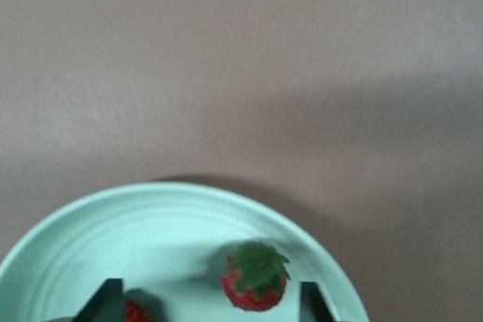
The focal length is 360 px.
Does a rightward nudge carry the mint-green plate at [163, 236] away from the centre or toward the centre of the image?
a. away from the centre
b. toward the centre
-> b.
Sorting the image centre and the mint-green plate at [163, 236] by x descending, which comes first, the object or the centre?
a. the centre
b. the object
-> a.
